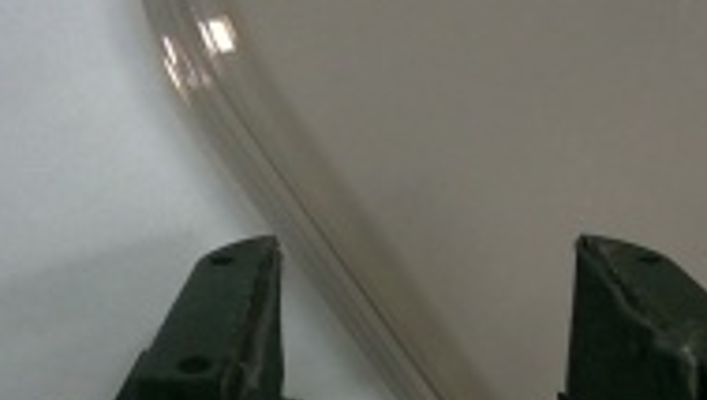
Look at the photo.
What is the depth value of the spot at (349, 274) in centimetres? 11.7 cm
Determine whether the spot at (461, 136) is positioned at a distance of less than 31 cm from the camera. yes
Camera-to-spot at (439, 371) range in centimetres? 12.2 cm
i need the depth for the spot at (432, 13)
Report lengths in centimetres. 14.6 cm
